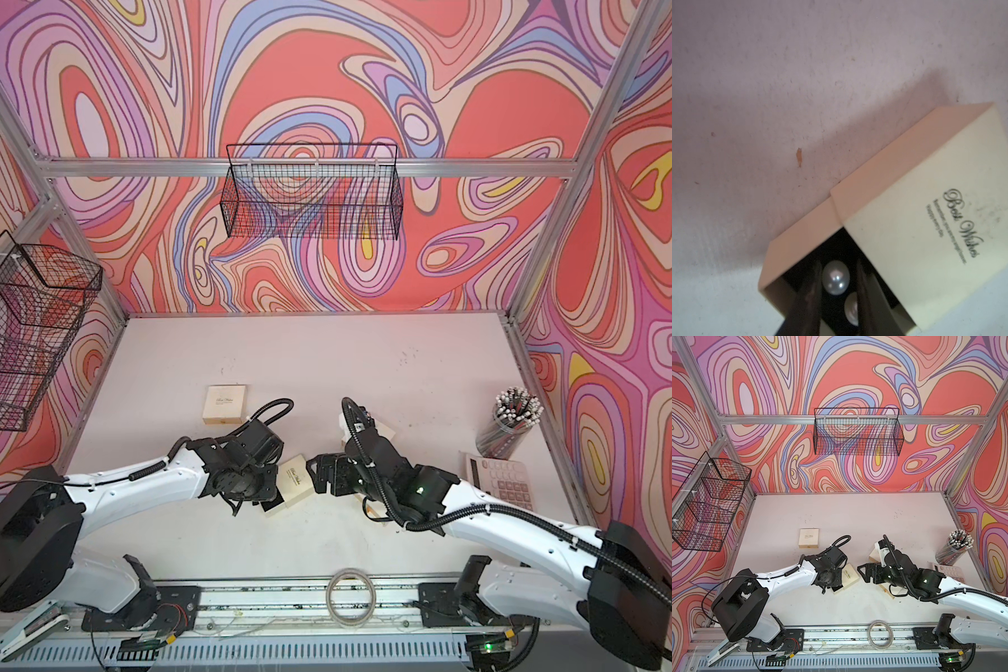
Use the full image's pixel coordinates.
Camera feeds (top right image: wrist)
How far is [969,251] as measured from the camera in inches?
3.90

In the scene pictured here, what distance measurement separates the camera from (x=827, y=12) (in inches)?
3.45

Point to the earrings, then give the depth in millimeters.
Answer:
(835, 278), 90 millimeters

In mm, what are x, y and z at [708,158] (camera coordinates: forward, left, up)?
(92, 66, 5)

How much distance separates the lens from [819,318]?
0.074 m

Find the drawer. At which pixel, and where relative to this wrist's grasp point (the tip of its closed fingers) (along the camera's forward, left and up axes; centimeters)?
[796, 241], offset (-0.2, 2.0, 1.5)

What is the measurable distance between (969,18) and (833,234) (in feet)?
0.418

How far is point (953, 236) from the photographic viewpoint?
0.310 feet

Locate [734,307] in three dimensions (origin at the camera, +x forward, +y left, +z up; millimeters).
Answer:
(113, 64, -79)

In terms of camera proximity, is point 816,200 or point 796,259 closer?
point 796,259

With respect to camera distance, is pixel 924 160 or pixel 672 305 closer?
pixel 924 160

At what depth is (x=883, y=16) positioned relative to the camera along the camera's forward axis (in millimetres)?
93

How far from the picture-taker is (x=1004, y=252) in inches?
4.08

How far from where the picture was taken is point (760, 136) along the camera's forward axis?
0.094 m

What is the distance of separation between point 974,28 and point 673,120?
0.527 ft

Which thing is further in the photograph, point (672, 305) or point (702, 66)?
point (672, 305)

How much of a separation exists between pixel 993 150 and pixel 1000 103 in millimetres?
49

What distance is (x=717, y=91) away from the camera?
0.086 metres

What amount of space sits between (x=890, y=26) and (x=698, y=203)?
130 millimetres
